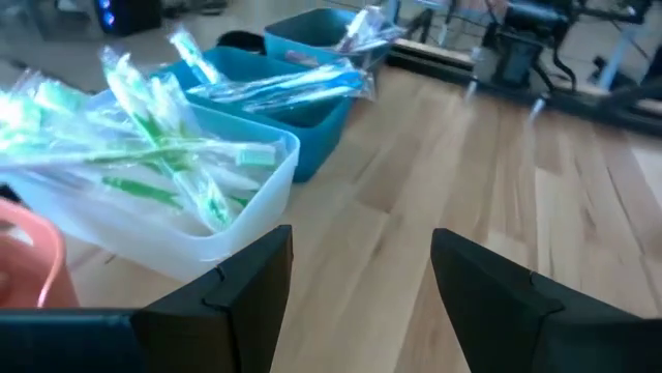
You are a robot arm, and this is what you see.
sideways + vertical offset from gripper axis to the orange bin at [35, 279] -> left 186 millimeters and down 61 millimeters
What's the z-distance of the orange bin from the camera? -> roughly 196 millimeters
